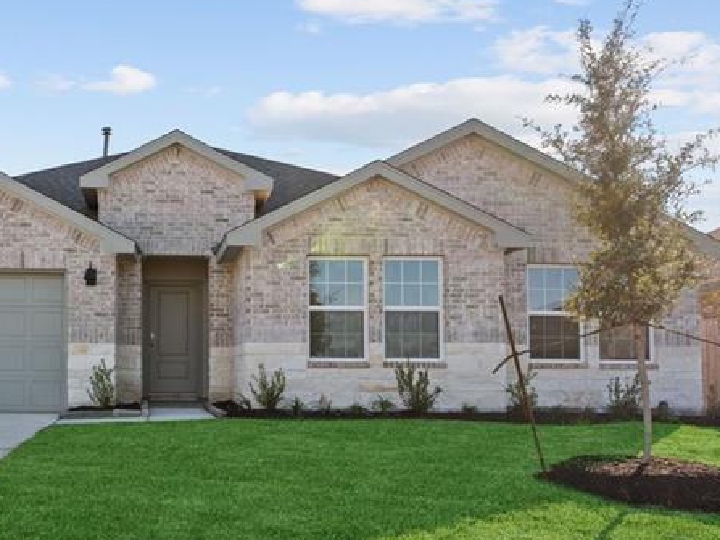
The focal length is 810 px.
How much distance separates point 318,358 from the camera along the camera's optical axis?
13.9 m

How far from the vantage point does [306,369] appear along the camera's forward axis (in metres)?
13.8

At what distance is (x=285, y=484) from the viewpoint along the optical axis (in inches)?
273

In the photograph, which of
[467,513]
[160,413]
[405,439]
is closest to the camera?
[467,513]

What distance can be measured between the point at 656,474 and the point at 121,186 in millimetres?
11022

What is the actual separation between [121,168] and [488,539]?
11.7 metres

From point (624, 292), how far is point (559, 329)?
7.14m

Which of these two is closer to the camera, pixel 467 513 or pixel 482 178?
pixel 467 513

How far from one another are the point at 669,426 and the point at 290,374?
18.8ft

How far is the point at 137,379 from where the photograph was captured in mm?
14403

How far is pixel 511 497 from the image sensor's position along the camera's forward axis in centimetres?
688

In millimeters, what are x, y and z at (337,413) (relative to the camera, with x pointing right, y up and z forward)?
(-399, -2381, 13532)

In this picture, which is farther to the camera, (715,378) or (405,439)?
(715,378)

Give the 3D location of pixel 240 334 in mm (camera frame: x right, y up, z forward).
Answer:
(-2107, -1138, 14195)

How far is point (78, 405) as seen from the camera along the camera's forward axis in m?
13.0

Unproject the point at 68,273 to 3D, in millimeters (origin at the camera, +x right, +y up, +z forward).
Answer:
(-5035, -35, 13475)

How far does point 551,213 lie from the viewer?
16.2m

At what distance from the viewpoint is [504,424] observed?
40.3 ft

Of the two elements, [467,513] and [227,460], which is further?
[227,460]

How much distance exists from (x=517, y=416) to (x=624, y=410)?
6.46ft

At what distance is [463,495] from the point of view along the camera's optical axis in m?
6.83

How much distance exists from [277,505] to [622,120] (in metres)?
4.83

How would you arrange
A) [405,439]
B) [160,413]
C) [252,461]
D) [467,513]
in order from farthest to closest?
[160,413]
[405,439]
[252,461]
[467,513]
